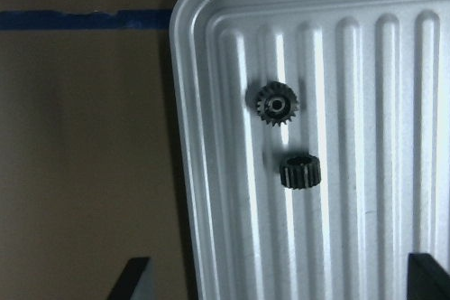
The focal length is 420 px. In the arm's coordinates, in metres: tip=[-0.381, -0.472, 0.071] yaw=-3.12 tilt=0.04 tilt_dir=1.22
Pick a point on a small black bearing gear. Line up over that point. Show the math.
Small black bearing gear: at (277, 102)
Where the gripper would land: (269, 196)
Gap right in the image ≈ 0.004 m
Gap up in the image ≈ 0.055 m
Image right, in the arm's axes = (cos(yaw), sin(yaw)) = (cos(-3.12), sin(-3.12)) = (-1.000, -0.022)
Image up, in the arm's axes = (-sin(yaw), cos(yaw)) = (0.022, -1.000)
Move = gap right * image right + gap up * image up = 0.004 * (-1.000, -0.022) + 0.055 * (0.022, -1.000) = (-0.003, -0.055) m
New position = tip + move = (-0.381, -0.472) + (-0.003, -0.055) = (-0.384, -0.527) m
Distance to move = sqrt((-0.003)^2 + (-0.055)^2) = 0.055 m
Lined up to begin with (within 0.02 m)? 0.055 >= 0.02, so no
